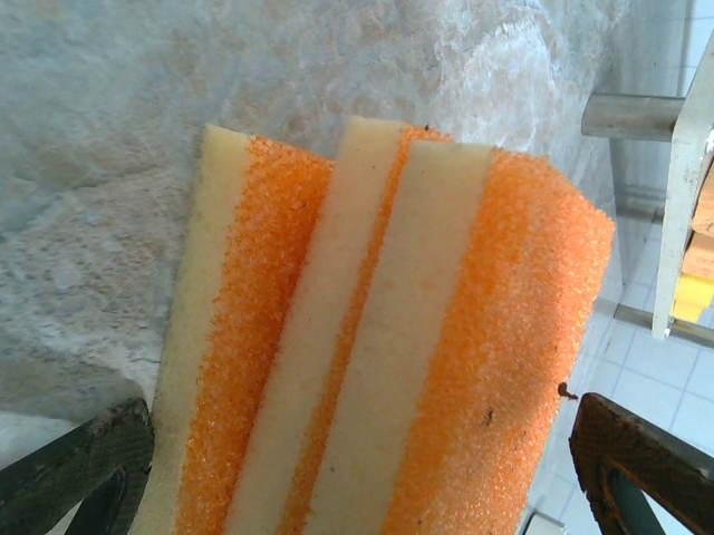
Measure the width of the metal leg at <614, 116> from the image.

1.0 inches or so.

